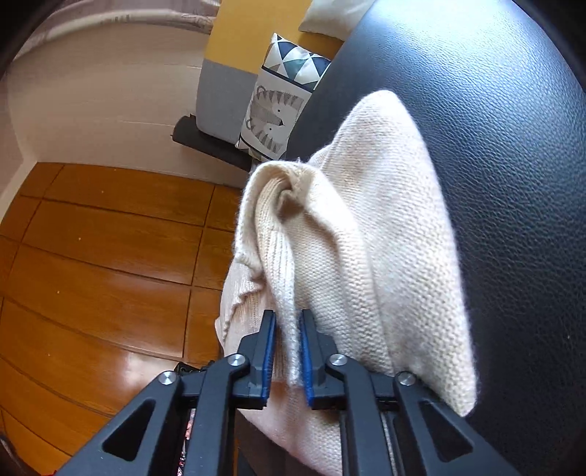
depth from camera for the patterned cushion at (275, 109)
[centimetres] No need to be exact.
64 centimetres
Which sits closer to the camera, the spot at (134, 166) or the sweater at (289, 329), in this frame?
the sweater at (289, 329)
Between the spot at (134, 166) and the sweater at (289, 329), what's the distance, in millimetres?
1667 millimetres
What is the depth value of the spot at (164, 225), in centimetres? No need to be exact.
117 centimetres
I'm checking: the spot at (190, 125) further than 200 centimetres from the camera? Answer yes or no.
no
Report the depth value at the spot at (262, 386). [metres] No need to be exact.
0.07 metres
